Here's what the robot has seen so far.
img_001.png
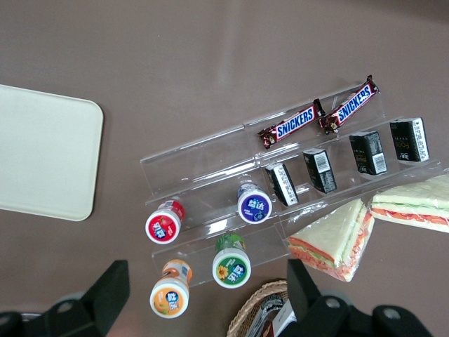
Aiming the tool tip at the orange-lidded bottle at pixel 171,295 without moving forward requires 0.072 meters left and 0.155 meters down.
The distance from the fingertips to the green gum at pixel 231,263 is 0.241 meters.
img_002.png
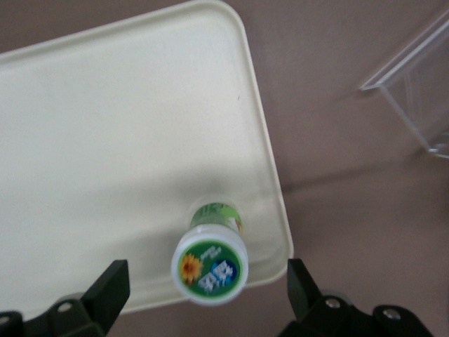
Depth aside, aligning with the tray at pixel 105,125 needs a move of 0.110 meters left and 0.081 meters up.
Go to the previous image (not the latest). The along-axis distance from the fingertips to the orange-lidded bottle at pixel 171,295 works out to 0.209 meters.
